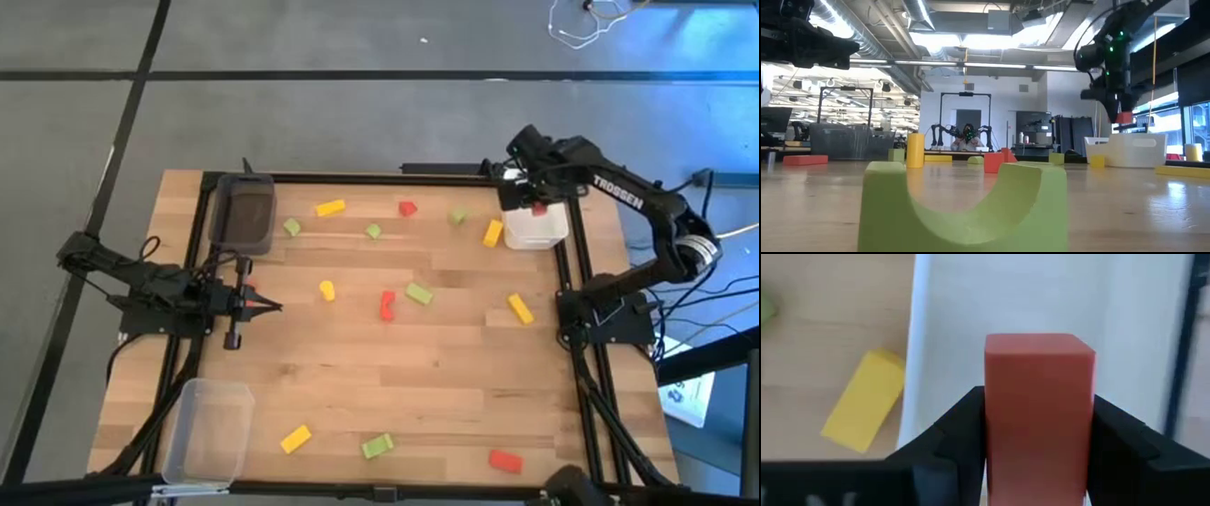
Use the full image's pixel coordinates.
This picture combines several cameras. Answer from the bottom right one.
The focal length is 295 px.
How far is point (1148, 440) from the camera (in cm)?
6.5
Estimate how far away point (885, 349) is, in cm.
21.3
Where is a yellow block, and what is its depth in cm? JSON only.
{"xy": [865, 400], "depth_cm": 18.3}
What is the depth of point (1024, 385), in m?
0.079
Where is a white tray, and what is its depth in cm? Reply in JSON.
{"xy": [1055, 272], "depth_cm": 23.1}
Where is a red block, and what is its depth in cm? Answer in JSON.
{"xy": [1038, 417], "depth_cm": 8.1}
